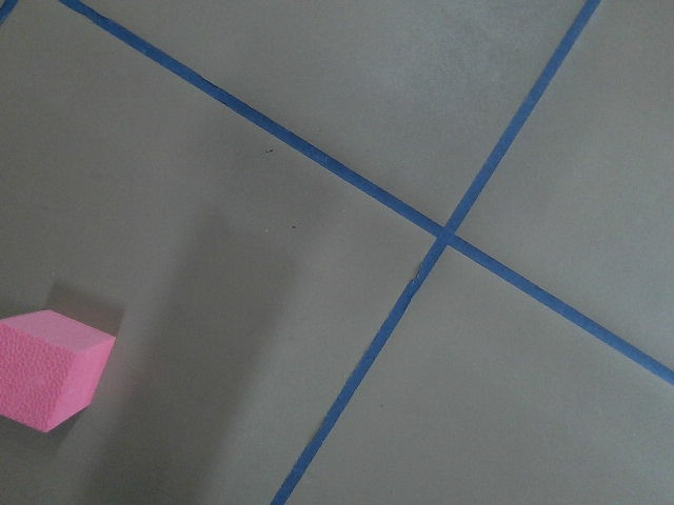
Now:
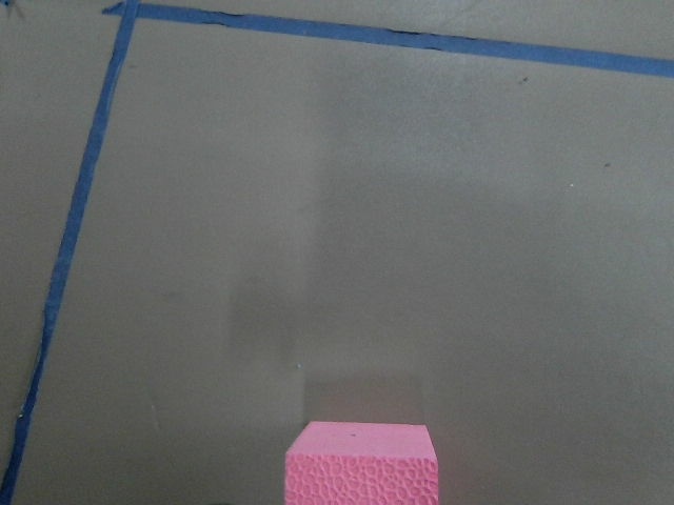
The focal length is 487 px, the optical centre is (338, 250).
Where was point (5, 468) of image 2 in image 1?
out of view
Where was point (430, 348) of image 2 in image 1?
[138, 294]
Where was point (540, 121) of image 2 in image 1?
[267, 183]
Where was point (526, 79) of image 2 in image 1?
[271, 152]
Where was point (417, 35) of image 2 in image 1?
[217, 90]
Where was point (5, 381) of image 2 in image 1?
out of view
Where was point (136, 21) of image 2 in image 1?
out of view
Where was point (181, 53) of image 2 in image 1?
[53, 28]
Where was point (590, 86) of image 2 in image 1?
[307, 174]
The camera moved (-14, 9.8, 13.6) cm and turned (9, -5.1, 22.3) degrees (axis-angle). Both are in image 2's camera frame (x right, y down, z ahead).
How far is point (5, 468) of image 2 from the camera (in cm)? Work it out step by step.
Match in image 1: out of view, so can't triangulate
Estimated depth ≈ 27.2 cm
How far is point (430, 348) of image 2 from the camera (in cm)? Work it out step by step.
Match in image 1: (138, 294)
Lens distortion: small
With the camera's turn undone = (138, 294) rotated by (-9, 5.1, -22.3) degrees = (226, 434)
Disparity in x = 226 − 430 = -204 px
Pixels from centre = 226 − 338 = -112 px
Depth = (focal length × move right − pixels from centre × move ahead) / disparity = (487 × (-14) − (-112) × 13.6) / (-204) = (-6818 − (-1523.2)) / (-204) = -5294.8 / (-204) = 26.0 cm
